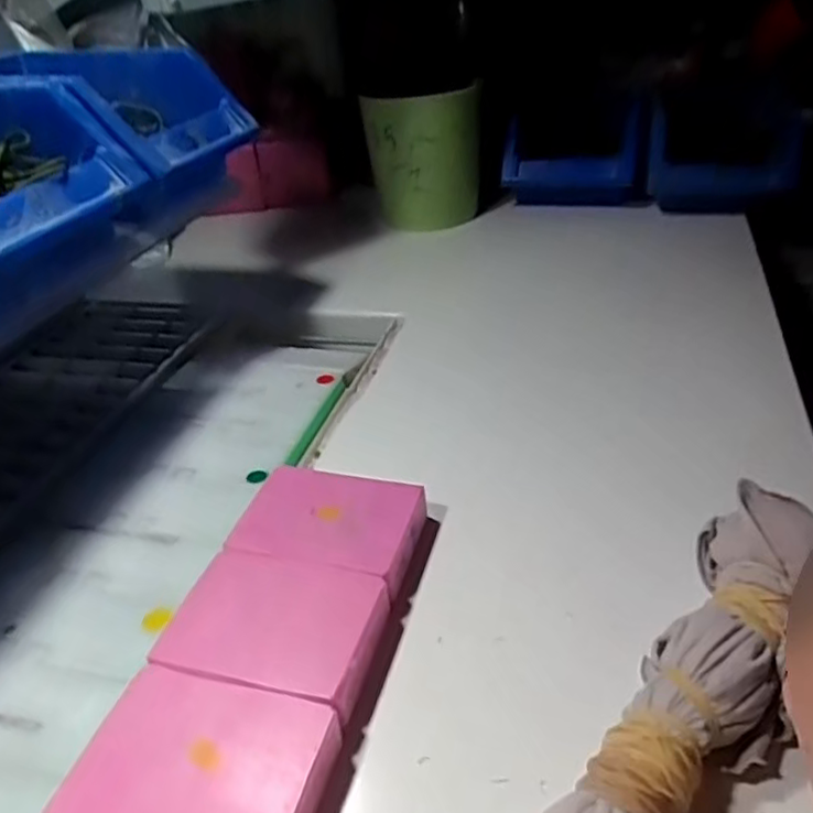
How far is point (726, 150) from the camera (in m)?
0.583
